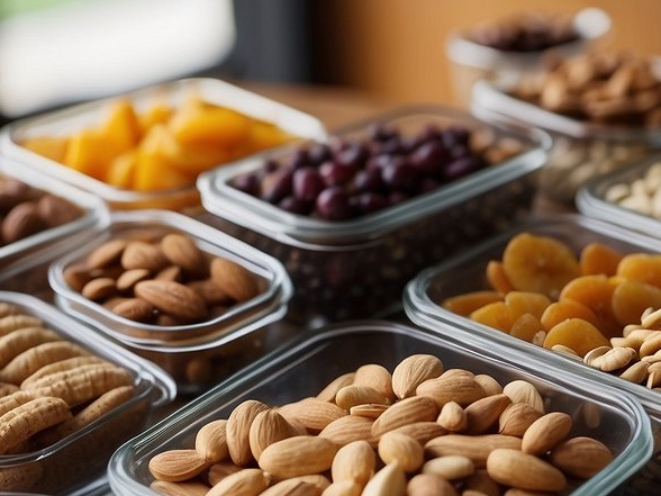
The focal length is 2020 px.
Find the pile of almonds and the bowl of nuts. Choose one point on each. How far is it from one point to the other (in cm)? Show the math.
Pile of almonds: pixel (390, 469), depth ≈ 60.8 cm
Bowl of nuts: pixel (387, 490), depth ≈ 60.3 cm
Difference across the image ≈ 0.6 cm
Depth difference = 60.8 − 60.3 = 0.5 cm
Straight-line distance = √(difference across the image² + depth difference²) = √(0.6² + 0.5²) = 0.8 cm
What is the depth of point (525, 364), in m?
0.69
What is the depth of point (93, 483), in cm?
68.9
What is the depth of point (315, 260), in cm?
78.2
